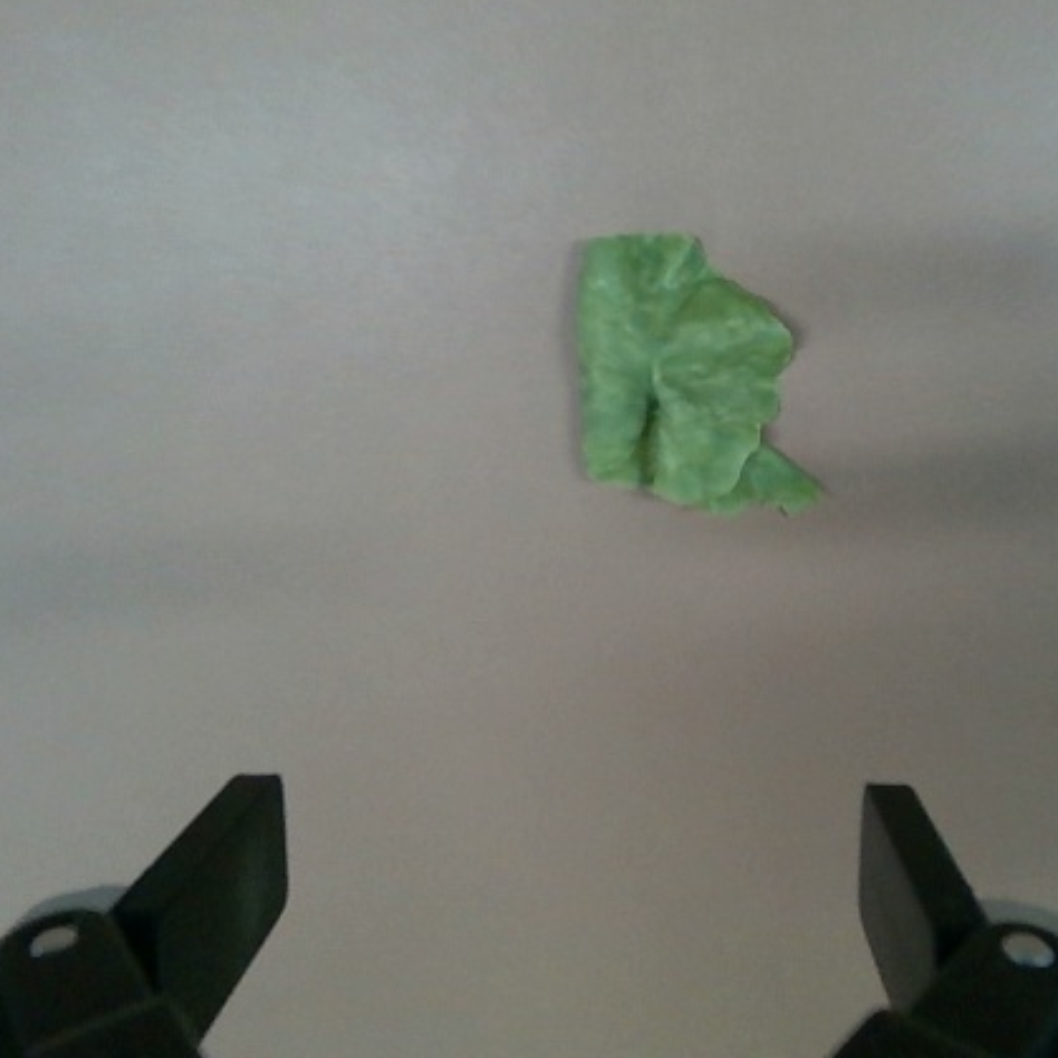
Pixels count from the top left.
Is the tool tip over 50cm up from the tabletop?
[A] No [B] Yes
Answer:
A
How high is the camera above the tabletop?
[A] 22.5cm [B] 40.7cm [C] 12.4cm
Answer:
B
